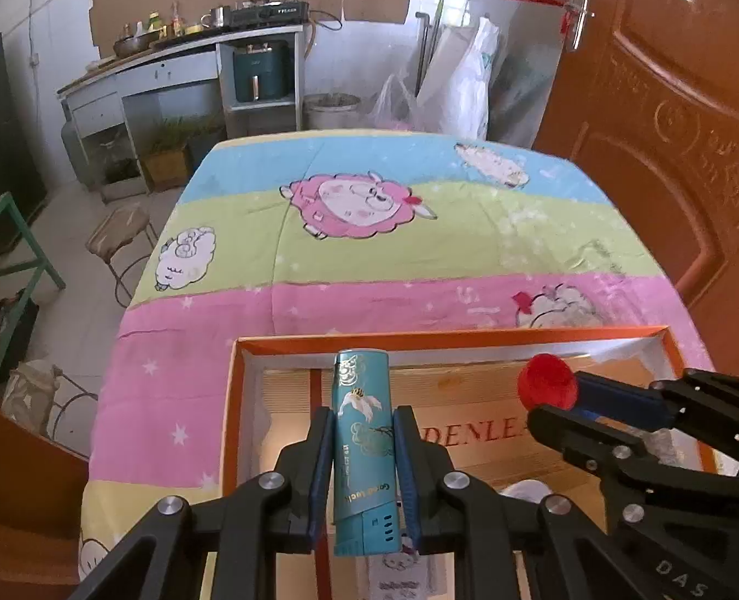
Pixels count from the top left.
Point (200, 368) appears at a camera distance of 0.174 m.
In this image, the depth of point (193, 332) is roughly 0.189 m.
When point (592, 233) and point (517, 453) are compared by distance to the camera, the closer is point (517, 453).
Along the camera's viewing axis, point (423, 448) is 0.092 m out.
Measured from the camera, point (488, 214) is 0.292 m away.
